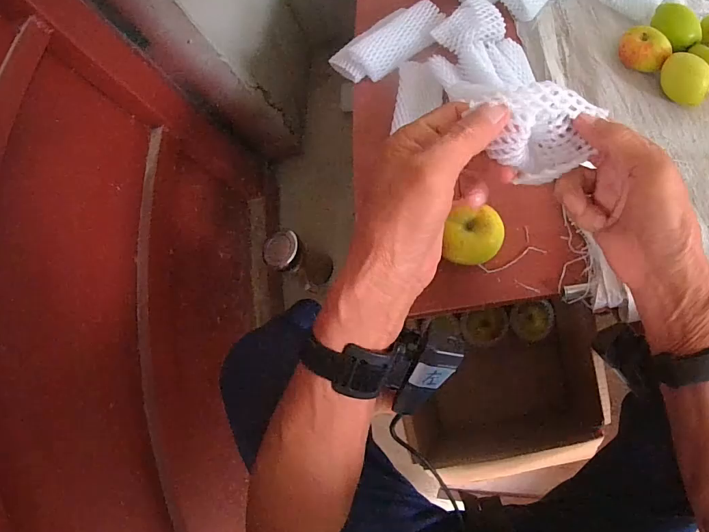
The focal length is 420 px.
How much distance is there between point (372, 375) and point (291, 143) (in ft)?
2.457

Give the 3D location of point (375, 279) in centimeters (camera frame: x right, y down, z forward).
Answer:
(1.2, 0.8, 23.8)

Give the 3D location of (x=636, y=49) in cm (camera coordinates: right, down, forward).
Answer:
(29.0, -26.5, 35.4)

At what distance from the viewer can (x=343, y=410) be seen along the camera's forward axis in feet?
0.867

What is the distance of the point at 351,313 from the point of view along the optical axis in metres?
0.244

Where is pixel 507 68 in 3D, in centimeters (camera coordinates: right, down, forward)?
(15.0, -22.3, 40.5)

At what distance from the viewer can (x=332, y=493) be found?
0.270 meters

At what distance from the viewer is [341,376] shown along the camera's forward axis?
0.256 m

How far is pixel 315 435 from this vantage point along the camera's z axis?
26.4cm

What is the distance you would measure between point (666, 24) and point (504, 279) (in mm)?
382

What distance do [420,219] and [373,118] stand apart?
30.2 centimetres

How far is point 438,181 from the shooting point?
226 millimetres

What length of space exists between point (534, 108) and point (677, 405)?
0.237 m

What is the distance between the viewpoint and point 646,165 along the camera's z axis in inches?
7.78

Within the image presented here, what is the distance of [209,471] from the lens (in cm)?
51.8

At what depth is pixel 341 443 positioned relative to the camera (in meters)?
0.268

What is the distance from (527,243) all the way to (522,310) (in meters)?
0.344
